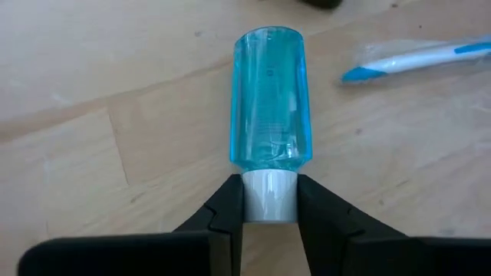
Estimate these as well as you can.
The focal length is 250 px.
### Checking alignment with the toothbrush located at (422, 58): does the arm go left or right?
Right, judging by the image.

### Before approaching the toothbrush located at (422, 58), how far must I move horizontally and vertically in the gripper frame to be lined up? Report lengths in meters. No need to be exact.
Move 0.08 meters right and 0.05 meters up.

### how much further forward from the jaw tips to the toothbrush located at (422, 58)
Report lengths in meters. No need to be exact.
0.04 meters from the fingertips.

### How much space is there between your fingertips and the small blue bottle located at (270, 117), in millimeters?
About 29 millimeters straight-line.

